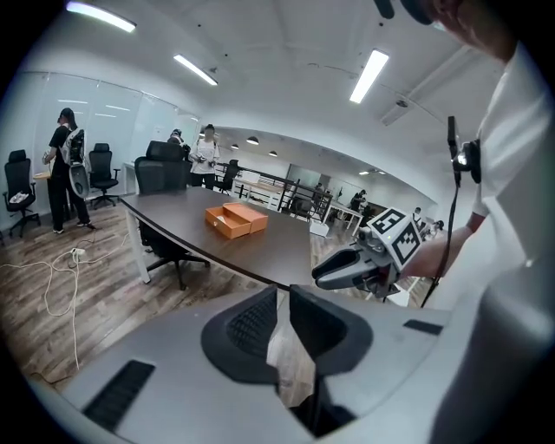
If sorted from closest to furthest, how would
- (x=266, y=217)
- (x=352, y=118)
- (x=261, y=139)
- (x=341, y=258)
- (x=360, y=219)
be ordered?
(x=341, y=258)
(x=266, y=217)
(x=352, y=118)
(x=360, y=219)
(x=261, y=139)

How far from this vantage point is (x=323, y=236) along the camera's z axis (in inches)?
126.47

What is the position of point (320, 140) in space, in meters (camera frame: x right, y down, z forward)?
(1.068, -2.059, 2.962)

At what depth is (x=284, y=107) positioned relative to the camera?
2.775m

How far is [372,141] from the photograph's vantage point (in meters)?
2.671

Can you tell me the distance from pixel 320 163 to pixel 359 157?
1550mm

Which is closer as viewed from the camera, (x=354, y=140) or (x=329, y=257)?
(x=329, y=257)

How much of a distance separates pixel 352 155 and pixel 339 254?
3.692 meters

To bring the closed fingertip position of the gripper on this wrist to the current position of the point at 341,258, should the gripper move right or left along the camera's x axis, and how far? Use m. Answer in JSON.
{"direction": "right", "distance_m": 0.121}

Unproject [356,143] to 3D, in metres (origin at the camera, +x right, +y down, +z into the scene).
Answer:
(2.016, -2.010, 2.794)

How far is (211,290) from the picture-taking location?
3.444 ft

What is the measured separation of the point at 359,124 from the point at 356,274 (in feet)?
13.044

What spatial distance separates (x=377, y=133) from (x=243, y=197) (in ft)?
13.702

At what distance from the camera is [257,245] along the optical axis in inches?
23.28

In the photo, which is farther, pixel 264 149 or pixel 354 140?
pixel 264 149

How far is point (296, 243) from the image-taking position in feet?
2.372

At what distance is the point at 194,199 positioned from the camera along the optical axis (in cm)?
87.3

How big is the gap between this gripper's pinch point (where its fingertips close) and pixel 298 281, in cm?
38.3

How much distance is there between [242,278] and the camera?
1318 mm

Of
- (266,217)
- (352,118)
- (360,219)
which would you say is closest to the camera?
(266,217)

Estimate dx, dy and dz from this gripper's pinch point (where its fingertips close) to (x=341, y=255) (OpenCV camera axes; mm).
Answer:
(121, 17, 140)

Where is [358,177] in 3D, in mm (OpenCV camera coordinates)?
(2865, -1577, 4147)

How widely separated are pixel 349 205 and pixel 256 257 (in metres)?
4.999

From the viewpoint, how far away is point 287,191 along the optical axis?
3.686m

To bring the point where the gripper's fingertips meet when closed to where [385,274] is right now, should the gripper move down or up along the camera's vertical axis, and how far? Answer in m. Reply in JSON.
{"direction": "down", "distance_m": 0.036}

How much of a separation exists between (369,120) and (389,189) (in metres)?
2.705

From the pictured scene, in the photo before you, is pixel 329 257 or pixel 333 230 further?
pixel 333 230
